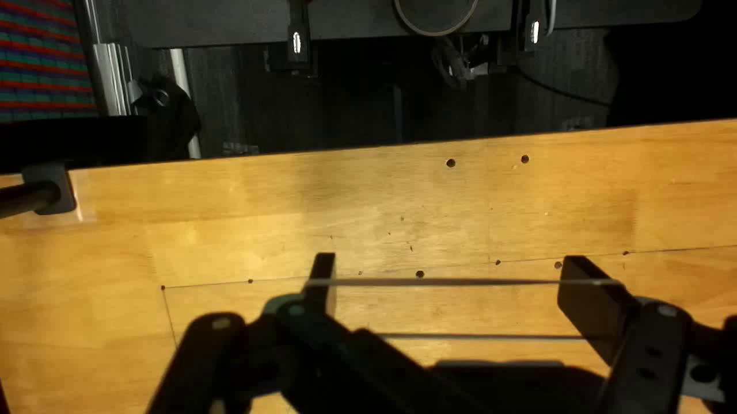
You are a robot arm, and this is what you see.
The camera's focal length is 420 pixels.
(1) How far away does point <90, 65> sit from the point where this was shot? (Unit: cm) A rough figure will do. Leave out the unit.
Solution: 105
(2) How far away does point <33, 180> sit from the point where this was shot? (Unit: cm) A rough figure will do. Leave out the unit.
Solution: 45
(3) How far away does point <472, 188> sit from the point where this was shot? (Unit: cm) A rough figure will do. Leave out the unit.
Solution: 46
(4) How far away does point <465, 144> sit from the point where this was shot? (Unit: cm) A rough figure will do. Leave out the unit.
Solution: 45
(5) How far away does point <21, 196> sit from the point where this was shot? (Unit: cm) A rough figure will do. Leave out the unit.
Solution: 42
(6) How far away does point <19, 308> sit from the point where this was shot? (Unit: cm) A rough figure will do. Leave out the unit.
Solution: 50
